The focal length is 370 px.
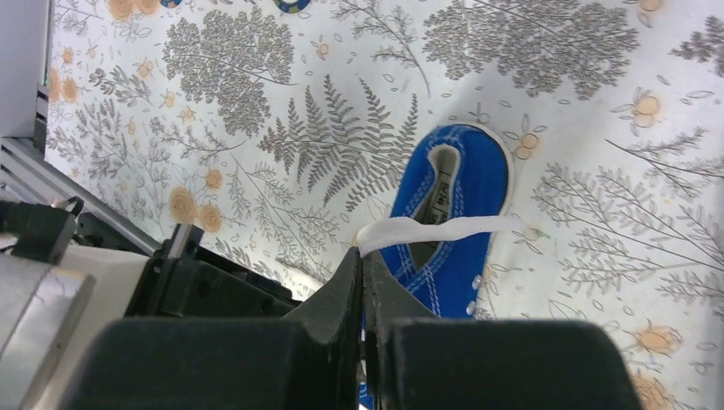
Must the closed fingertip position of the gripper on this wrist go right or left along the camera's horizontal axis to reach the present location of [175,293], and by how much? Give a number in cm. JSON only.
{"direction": "left", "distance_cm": 7.6}

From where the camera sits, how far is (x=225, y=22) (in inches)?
12.46

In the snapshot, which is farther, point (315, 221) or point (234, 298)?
point (315, 221)

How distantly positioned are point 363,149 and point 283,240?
0.363 feet

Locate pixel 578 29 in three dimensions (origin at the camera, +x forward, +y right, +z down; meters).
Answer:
(0.208, 0.121, -0.102)

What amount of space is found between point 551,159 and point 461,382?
22.4 centimetres

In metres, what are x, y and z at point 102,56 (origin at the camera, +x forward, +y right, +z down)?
(0.397, -0.286, -0.166)

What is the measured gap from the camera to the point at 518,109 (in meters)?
0.227

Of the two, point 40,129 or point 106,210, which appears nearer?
point 106,210

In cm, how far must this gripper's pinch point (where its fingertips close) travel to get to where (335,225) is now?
15.1

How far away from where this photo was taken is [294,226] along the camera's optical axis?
1.037ft

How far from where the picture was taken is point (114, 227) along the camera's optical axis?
0.425m

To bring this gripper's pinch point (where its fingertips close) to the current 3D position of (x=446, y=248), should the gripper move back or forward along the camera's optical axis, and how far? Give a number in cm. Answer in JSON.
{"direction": "forward", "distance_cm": 4.9}

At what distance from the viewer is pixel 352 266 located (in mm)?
118

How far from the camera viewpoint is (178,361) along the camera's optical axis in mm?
32

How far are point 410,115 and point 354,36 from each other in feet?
0.238

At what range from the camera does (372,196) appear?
27.9 centimetres

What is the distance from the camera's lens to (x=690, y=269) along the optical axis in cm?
20.1

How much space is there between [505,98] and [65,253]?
0.230 meters

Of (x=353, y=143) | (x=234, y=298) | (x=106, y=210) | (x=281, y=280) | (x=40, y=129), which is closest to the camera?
(x=234, y=298)

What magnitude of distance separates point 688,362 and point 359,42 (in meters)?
0.286

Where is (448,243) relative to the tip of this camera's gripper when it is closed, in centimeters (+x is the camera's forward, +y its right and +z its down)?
(4.7, 4.5, 0.0)

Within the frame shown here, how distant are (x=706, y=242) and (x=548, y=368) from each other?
236 millimetres

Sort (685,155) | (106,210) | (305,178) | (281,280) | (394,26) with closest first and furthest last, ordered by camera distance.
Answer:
(685,155)
(394,26)
(305,178)
(281,280)
(106,210)

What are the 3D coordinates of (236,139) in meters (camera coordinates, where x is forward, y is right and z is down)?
(0.330, -0.116, -0.062)

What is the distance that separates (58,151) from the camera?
462 millimetres
